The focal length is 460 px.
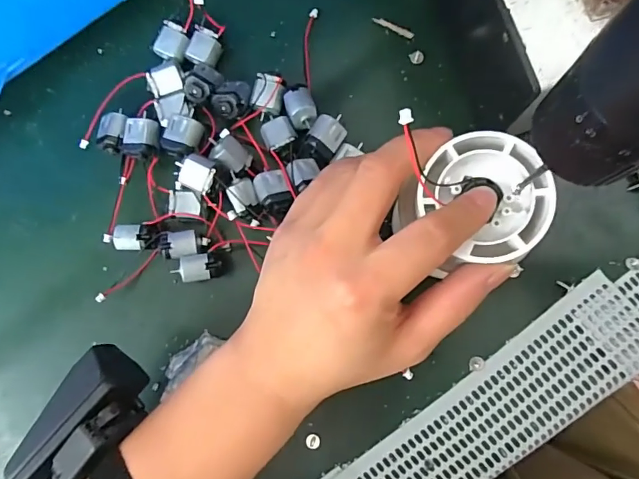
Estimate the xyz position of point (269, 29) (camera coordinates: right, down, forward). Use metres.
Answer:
(-0.032, -0.134, 0.292)

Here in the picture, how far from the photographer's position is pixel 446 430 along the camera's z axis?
10.11 inches

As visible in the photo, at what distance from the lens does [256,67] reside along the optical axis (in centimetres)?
29.2

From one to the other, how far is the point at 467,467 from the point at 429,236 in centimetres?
15.9

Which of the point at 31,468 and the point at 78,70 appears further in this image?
the point at 78,70

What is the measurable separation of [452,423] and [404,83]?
202 millimetres

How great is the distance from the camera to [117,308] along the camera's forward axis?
297 millimetres

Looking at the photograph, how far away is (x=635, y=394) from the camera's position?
0.384m

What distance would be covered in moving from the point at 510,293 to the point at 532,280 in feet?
0.047

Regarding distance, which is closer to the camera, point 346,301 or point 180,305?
point 346,301

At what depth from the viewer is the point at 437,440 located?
257 millimetres

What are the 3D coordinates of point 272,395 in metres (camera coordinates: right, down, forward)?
(-0.020, 0.066, 0.193)

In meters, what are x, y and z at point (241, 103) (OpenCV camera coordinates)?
(-0.047, -0.081, 0.273)

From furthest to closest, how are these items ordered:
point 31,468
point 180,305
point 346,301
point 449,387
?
point 180,305, point 449,387, point 31,468, point 346,301

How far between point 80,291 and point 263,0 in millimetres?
221

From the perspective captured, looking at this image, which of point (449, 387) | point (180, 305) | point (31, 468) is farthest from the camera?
point (180, 305)

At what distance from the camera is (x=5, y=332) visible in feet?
0.991

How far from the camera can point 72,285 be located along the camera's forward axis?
296mm

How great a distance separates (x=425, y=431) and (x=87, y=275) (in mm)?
228

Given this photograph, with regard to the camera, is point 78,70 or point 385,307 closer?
point 385,307

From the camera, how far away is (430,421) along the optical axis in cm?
25.9

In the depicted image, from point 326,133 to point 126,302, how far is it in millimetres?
168

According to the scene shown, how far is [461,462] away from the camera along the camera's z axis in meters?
0.253
